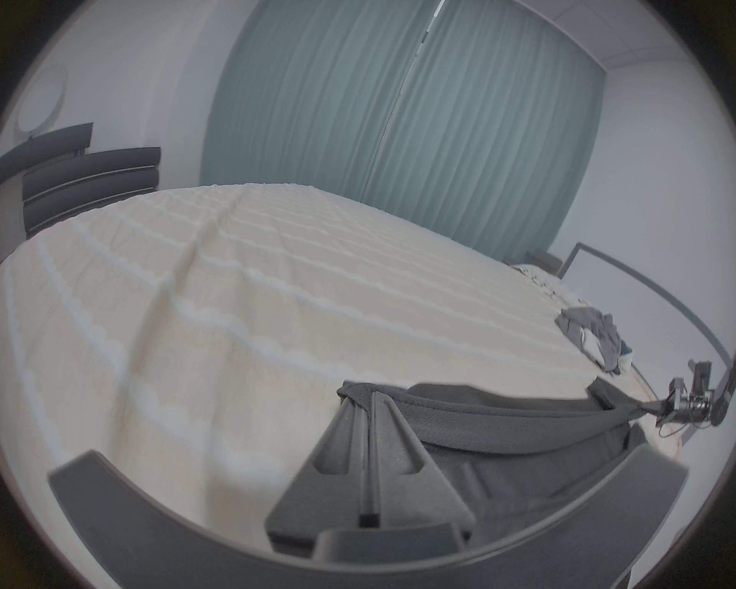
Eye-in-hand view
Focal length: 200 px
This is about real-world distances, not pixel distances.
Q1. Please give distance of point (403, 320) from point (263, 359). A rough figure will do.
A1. About 0.16 meters.

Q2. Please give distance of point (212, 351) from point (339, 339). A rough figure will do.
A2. About 0.10 meters.

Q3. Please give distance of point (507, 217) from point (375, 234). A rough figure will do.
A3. About 1.49 meters.

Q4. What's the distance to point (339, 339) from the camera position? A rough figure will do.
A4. About 0.17 meters.

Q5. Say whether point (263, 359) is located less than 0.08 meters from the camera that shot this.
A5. No.

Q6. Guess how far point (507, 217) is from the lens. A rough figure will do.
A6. About 1.36 meters.

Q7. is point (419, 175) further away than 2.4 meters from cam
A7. No.

